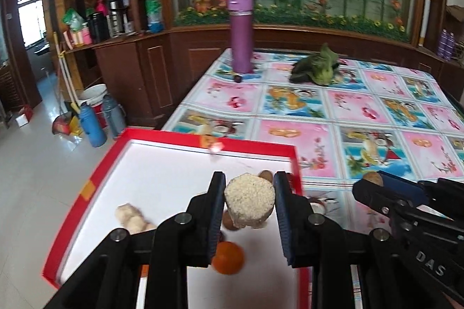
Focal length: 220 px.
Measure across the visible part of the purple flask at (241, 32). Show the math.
True span ≈ 5.8 cm
Opposite edges: (230, 32), (253, 32)
Span in the image = 253 − 230 = 23 px
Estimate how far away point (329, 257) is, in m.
0.057
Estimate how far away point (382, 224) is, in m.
0.210
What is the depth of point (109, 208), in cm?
21.6
